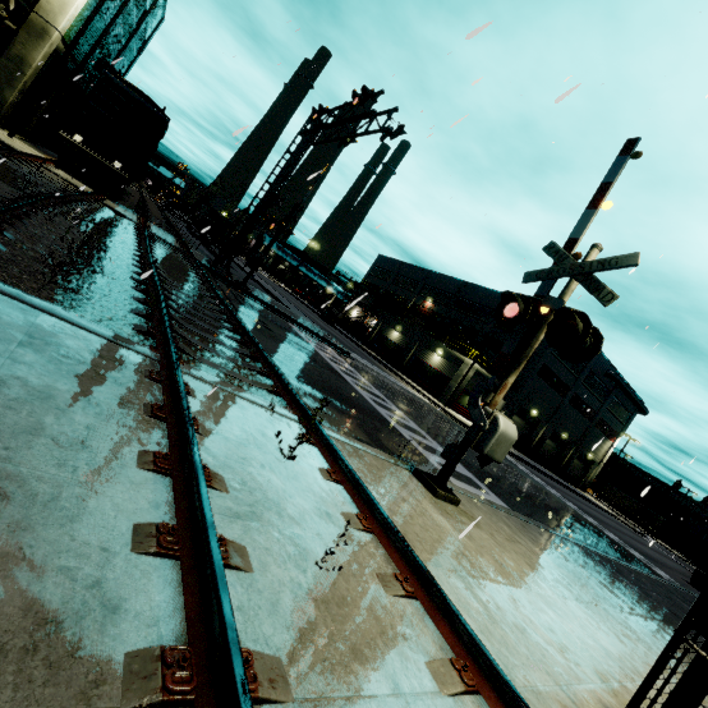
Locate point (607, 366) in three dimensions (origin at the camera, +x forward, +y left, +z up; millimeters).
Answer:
(47701, -30656, -1406)

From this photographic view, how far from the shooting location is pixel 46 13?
1724 cm

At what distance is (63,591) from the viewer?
74.1 inches

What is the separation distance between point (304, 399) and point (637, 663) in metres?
6.63

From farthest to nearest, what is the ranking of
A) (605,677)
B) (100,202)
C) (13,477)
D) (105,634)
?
(100,202) > (605,677) > (13,477) > (105,634)

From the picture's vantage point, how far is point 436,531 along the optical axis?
5421 millimetres

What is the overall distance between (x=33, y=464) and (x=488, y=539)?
6.13 meters

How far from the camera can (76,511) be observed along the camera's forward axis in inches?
90.4

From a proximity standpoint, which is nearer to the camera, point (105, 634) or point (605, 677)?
point (105, 634)

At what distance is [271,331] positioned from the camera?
14899 millimetres

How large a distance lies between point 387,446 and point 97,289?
252 inches

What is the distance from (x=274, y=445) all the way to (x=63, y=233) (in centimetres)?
746

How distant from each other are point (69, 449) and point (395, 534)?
279 cm

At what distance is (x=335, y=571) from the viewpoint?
3.22 m

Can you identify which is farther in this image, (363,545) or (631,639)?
(631,639)

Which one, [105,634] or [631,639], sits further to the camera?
[631,639]

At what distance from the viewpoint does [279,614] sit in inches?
98.2

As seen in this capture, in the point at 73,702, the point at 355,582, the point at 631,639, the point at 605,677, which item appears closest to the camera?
the point at 73,702

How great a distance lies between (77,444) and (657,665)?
17.1ft

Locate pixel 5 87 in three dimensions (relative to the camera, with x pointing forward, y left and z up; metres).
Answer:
(17.61, 14.68, 11.32)

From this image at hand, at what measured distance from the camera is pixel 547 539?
31.0 ft

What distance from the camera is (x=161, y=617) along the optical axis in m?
2.04

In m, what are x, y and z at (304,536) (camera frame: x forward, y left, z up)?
(3.42, 0.38, -1.46)
